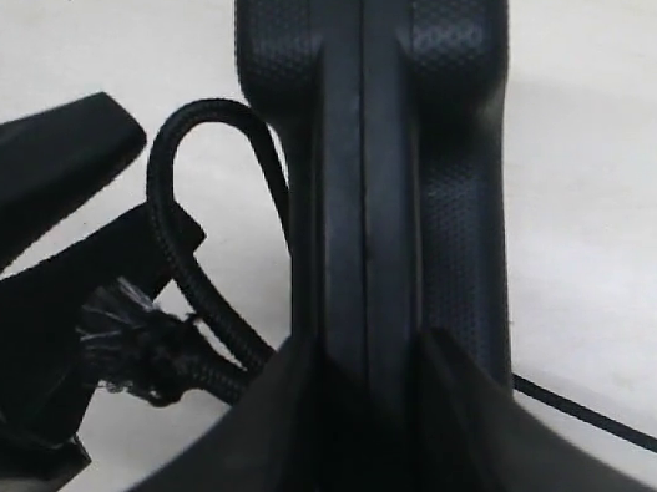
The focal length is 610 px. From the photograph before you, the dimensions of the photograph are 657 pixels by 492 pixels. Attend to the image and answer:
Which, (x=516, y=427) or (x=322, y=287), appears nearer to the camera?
(x=516, y=427)

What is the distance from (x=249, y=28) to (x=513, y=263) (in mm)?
232

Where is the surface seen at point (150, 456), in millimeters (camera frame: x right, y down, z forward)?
(-98, 116, 343)

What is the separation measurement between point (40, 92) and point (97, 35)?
4.8cm

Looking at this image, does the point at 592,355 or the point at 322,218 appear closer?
the point at 322,218

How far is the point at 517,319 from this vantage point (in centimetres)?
31.7

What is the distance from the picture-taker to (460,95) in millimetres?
124

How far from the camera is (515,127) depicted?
0.32 meters

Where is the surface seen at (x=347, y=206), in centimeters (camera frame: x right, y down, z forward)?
(0.4, -0.8, 11.6)

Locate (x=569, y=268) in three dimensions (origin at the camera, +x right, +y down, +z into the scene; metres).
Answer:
(0.124, 0.012, 0.315)

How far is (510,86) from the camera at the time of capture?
32.6cm

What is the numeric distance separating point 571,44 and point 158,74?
9.02 inches

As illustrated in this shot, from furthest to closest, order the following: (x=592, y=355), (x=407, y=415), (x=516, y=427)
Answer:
(x=592, y=355)
(x=407, y=415)
(x=516, y=427)

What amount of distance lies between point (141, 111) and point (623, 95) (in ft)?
0.87

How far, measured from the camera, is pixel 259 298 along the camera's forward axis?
0.34 meters

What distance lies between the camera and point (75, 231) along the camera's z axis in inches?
14.23

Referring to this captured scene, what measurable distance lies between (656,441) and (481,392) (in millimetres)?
263

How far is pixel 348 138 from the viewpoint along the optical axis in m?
0.12

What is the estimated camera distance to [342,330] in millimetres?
114

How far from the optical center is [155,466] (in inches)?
13.47

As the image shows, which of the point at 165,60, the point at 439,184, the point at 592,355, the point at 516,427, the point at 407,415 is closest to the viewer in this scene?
the point at 516,427
